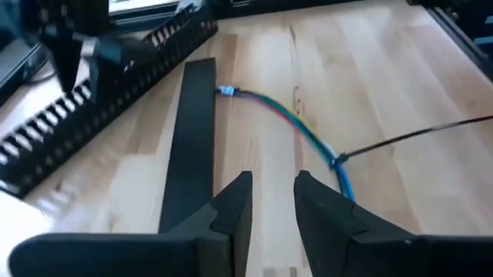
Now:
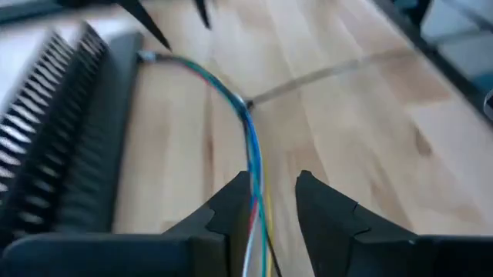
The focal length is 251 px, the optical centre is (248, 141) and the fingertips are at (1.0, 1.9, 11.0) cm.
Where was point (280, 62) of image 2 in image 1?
[369, 114]
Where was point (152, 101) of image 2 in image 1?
[236, 137]
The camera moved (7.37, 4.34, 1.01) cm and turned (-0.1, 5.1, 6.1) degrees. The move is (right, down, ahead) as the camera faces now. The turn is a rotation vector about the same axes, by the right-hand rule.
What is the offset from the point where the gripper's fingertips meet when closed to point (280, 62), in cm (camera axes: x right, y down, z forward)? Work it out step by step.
Match in image 1: (369, 114)
Lens distortion: small
With the camera's turn undone = (369, 114) rotated by (0.1, -5.1, -6.1) degrees = (339, 103)
Parallax in x = 339 − 280 = 59 px
Pixels from centre = 339 − 248 = 91 px
Depth = (focal length × move right − pixels from centre × move ahead) / parallax = (251 × 7.37 − 91 × 1.01) / 59 = (1849.87 − 91.91) / 59 = 1757.96 / 59 = 29.8 cm
Right of the camera = (x − centre x) × depth / focal length = (280 − 248) × 29.8 / 251 = 3.8 cm
Down from the camera = (y − centre y) × depth / focal length = (62 − 141) × 29.8 / 251 = -9.4 cm
Offset = (right, down, depth) − fingertips = (3.8, -9.4, 29.8) − (1.0, 1.9, 11.0) = (2.8, -11.3, 18.8) cm
Between the fingers? no
